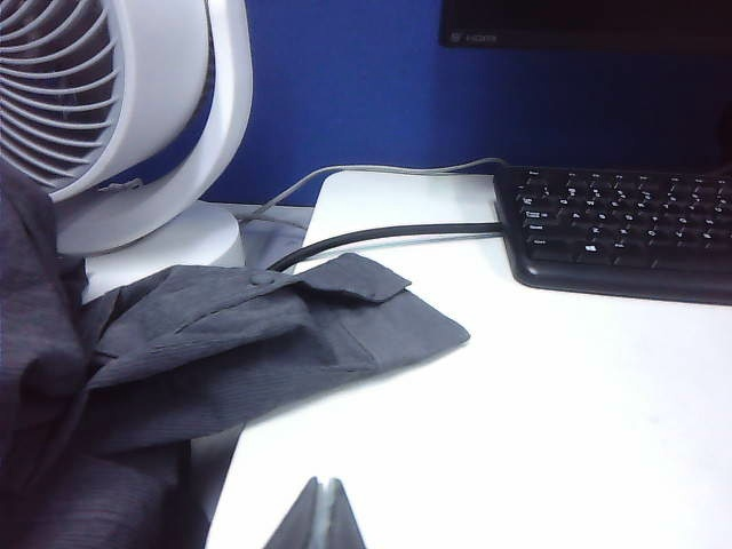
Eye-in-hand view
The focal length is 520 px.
Could you figure out which of the spot at (x=603, y=394) and the spot at (x=177, y=116) is farther away? Answer in JSON.
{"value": "spot at (x=177, y=116)"}

How far does the spot at (x=60, y=332) lie from the point of view of this shot in metres? Answer in JSON.
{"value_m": 0.177}

Along the viewing direction, how far away is the spot at (x=271, y=80) in metres? Answer in JSON.
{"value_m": 0.490}

Work out how far the spot at (x=420, y=310) is from the camera's viewpoint. Report lengths in metres. Answer in JSON.
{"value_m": 0.287}

